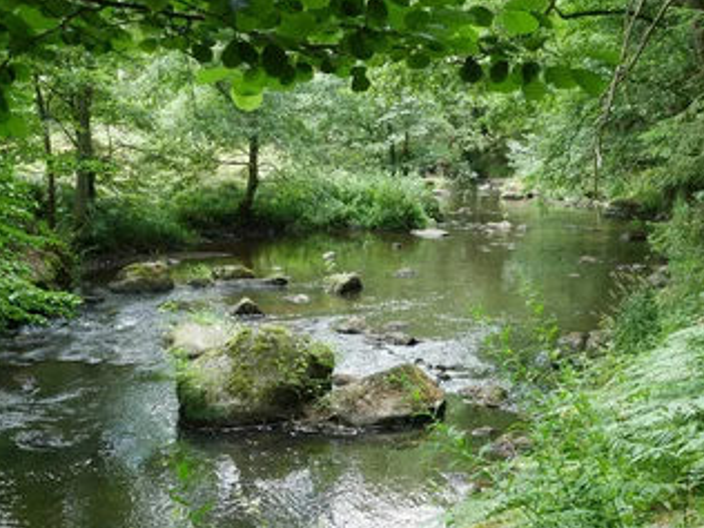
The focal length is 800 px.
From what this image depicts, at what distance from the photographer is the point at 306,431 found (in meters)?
10.3

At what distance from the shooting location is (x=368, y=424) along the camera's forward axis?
1025 cm

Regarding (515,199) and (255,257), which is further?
(515,199)

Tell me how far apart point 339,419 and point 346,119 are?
20.6 m

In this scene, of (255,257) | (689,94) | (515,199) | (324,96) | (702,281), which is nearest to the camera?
(702,281)

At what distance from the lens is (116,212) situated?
863 inches

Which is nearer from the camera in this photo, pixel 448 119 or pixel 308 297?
pixel 308 297

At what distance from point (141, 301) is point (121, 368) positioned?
455cm

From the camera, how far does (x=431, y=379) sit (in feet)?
36.1

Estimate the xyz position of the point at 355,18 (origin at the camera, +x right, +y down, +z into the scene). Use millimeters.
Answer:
(6, -455, 1512)

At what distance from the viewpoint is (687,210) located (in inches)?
410

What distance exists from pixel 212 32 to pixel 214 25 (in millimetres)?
21

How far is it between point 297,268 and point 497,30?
19501 mm

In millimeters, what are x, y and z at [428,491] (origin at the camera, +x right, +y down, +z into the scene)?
(812, 2411, 8394)

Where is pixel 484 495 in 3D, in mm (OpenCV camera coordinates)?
(805, 1412, 4824)

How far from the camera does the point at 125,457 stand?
9464 millimetres

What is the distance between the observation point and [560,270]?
18.8 meters

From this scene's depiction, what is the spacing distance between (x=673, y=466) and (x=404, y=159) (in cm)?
3402

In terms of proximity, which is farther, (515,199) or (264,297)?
(515,199)

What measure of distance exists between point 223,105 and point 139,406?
43.4ft

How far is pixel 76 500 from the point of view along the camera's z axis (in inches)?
331

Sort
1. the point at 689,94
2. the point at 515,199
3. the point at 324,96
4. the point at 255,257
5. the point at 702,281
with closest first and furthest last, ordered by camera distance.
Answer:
the point at 702,281
the point at 689,94
the point at 255,257
the point at 324,96
the point at 515,199

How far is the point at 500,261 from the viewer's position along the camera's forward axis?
20.6m
